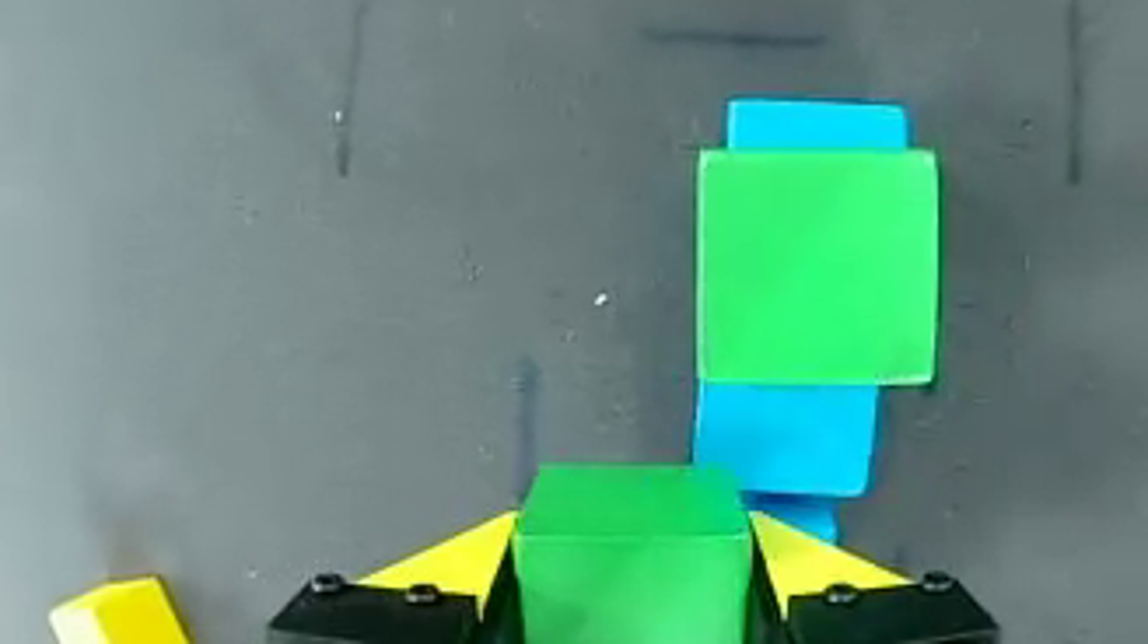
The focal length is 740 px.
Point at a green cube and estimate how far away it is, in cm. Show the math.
Pixel: (820, 243)
Opposite edges: (698, 267), (936, 267)
Apparent size = 936 - 698 = 238 px
Actual size ≈ 3.0 cm
Depth = focal length × actual size / apparent size = 740 × 3.0 / 238 = 9.3 cm
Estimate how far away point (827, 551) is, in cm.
9.0
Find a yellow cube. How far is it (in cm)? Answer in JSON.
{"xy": [120, 631], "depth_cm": 14.8}
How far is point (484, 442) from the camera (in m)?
0.157
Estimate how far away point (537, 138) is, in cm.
15.4
